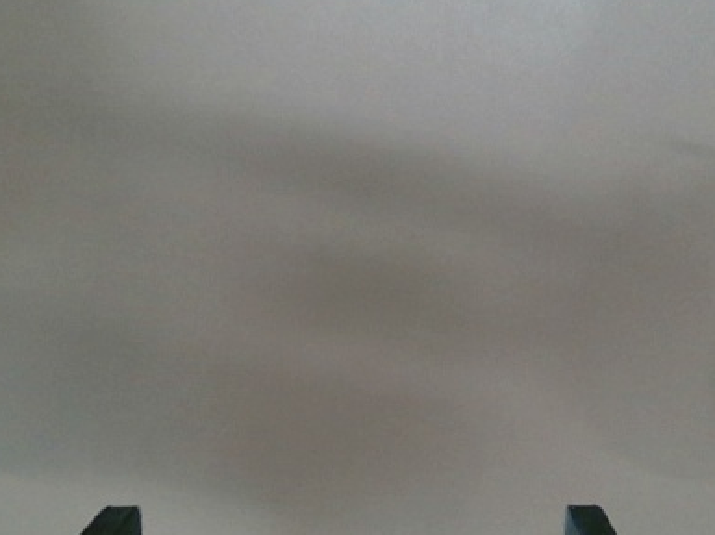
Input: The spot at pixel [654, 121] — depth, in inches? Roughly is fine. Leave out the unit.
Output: 18
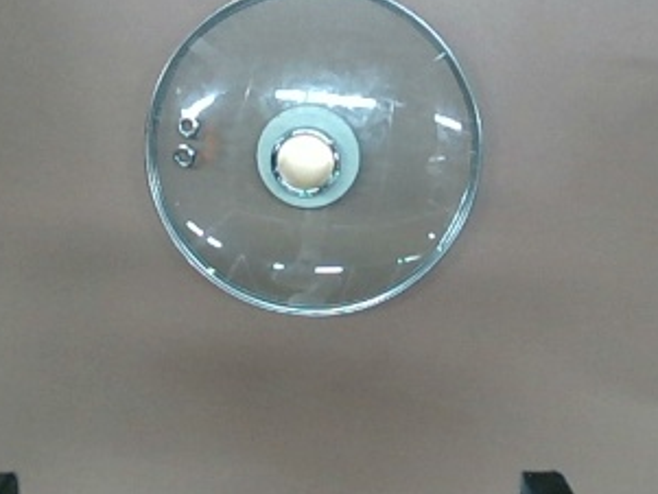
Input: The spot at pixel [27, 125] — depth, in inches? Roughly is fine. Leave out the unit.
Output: 24
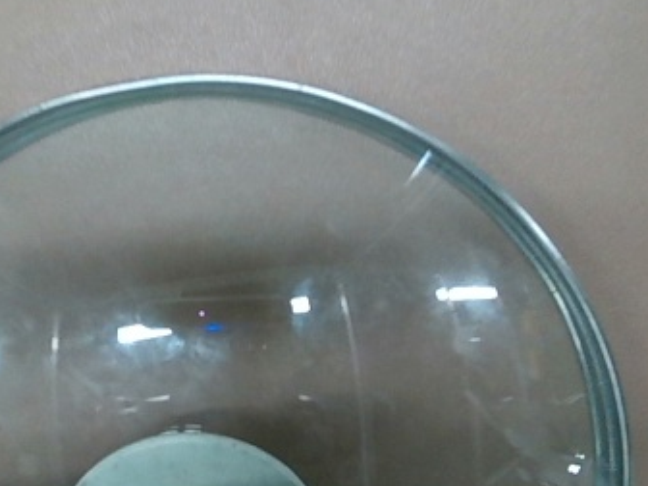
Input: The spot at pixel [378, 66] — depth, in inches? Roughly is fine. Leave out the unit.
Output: 8
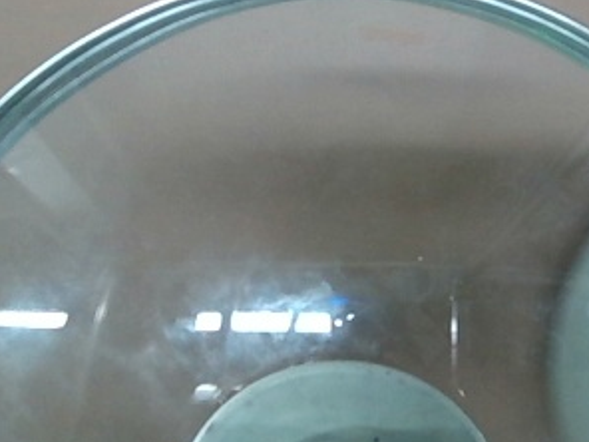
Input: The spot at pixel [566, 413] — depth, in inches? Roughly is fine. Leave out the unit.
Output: 13
